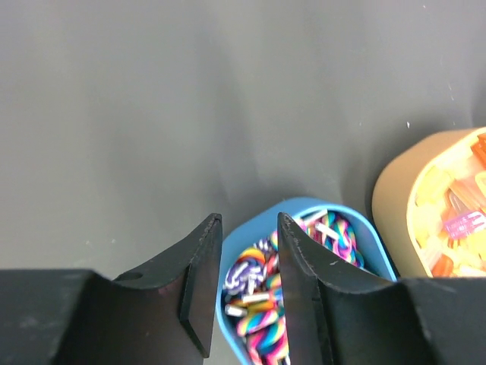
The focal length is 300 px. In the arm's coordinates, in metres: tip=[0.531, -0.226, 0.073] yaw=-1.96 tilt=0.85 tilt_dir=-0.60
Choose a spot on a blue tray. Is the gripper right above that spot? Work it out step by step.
Blue tray: pixel (259, 227)
Going straight down, the gripper lands at: (234, 209)
Offset right in the picture ≈ 0.012 m
Offset up in the picture ≈ -0.009 m
Picture right, in the arm's axes = (cos(yaw), sin(yaw)) = (cos(-1.96), sin(-1.96)) = (-0.379, -0.925)
Picture up, in the arm's axes = (-sin(yaw), cos(yaw)) = (0.925, -0.379)
Move = offset right × picture right + offset up × picture up = 0.012 × (-0.379, -0.925) + (-0.009) × (0.925, -0.379) = (-0.013, -0.008) m
Goal = tip + move = (0.531, -0.226) + (-0.013, -0.008) = (0.518, -0.234) m
Length of the move = √((-0.013)² + (-0.008)²) = 0.015 m
Lined up (within 0.02 m)? 0.015 < 0.02, so yes
